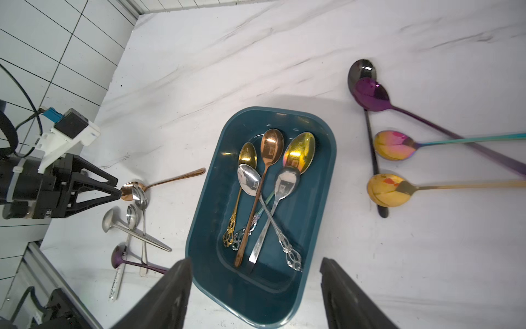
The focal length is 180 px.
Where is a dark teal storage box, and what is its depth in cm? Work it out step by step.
Pixel: (256, 290)
Endpoints: (198, 200), (318, 229)
Span in pixels = √((318 − 198)² + (229 − 200)²) = 123 px
Physical span ≈ 16.5 cm
Distance = focal length × physical span ÷ span in pixels = 180 × 16.5 ÷ 123 = 24.1 cm
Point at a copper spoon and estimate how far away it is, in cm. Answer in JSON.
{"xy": [171, 179], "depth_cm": 38.4}
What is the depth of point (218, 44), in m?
0.420
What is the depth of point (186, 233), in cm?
34.1
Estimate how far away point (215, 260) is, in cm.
28.7
